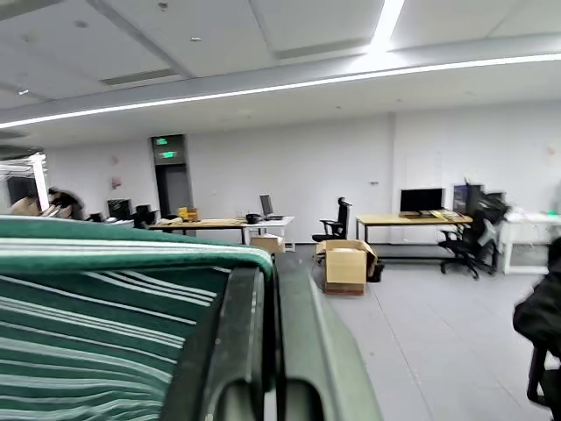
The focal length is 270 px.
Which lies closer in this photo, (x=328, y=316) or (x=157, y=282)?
(x=328, y=316)

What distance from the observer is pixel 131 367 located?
12.4cm

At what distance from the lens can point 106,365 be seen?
122 mm

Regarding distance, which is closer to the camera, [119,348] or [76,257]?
[76,257]

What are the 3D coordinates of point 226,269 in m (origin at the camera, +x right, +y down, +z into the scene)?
(-0.019, 0.015, 0.098)

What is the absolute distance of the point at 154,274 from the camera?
99 millimetres

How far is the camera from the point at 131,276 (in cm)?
9.9

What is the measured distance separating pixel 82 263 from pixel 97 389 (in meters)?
0.09

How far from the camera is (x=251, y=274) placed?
8.0cm

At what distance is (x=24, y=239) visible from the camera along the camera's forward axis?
0.280 feet

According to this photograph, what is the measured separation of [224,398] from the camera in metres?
0.05

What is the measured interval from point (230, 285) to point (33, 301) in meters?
0.09

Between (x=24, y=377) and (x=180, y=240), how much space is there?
103 mm

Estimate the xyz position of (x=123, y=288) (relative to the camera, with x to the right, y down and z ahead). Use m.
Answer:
(-0.060, 0.023, 0.103)

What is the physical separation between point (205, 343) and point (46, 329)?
0.09m

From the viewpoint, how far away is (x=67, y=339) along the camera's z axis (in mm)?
112

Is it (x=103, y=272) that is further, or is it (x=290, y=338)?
(x=103, y=272)
